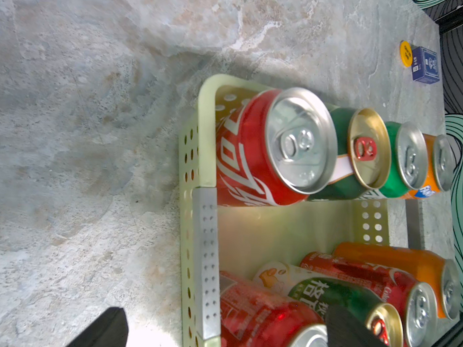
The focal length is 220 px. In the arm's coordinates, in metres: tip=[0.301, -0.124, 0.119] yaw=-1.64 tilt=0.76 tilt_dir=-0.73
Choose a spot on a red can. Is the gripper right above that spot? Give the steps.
Red can: pixel (277, 149)
Where the gripper would land: (199, 297)
Offset right in the picture ≈ 0.028 m
Offset up in the picture ≈ 0.071 m
Picture right, in the arm's axes = (cos(yaw), sin(yaw)) = (cos(-1.64), sin(-1.64)) = (-0.069, -0.998)
Picture up, in the arm's axes = (-sin(yaw), cos(yaw)) = (0.998, -0.069)
Move = offset right × picture right + offset up × picture up = 0.028 × (-0.069, -0.998) + 0.071 × (0.998, -0.069) = (0.069, -0.033) m
Target = tip + move = (0.301, -0.124) + (0.069, -0.033) = (0.370, -0.157) m
Length of the move = √(0.069² + (-0.033)²) = 0.076 m
Lined up (within 0.02 m)? 0.076 ≥ 0.02, so no
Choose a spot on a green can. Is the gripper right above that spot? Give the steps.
Green can: pixel (363, 163)
Where the gripper would land: (199, 297)
Offset right in the picture ≈ 0.104 m
Offset up in the picture ≈ 0.073 m
Picture right, in the arm's axes = (cos(yaw), sin(yaw)) = (cos(-1.64), sin(-1.64)) = (-0.069, -0.998)
Picture up, in the arm's axes = (-sin(yaw), cos(yaw)) = (0.998, -0.069)
Move = offset right × picture right + offset up × picture up = 0.104 × (-0.069, -0.998) + 0.073 × (0.998, -0.069) = (0.066, -0.109) m
Target = tip + move = (0.301, -0.124) + (0.066, -0.109) = (0.367, -0.233) m
Length of the move = √(0.066² + (-0.109)²) = 0.127 m
Lined up (within 0.02 m)? 0.127 ≥ 0.02, so no
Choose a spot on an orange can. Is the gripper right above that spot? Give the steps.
Orange can: pixel (434, 269)
Where the gripper would land: (199, 297)
Offset right in the picture ≈ 0.223 m
Offset up in the picture ≈ -0.007 m (as if seen from straight overhead; perspective puts the point's pixel above the landing spot)
Picture right, in the arm's axes = (cos(yaw), sin(yaw)) = (cos(-1.64), sin(-1.64)) = (-0.069, -0.998)
Picture up, in the arm's axes = (-sin(yaw), cos(yaw)) = (0.998, -0.069)
Move = offset right × picture right + offset up × picture up = 0.223 × (-0.069, -0.998) + (-0.007) × (0.998, -0.069) = (-0.022, -0.222) m
Target = tip + move = (0.301, -0.124) + (-0.022, -0.222) = (0.279, -0.346) m
Length of the move = √((-0.022)² + (-0.222)²) = 0.223 m
Lined up (within 0.02 m)? 0.223 ≥ 0.02, so no
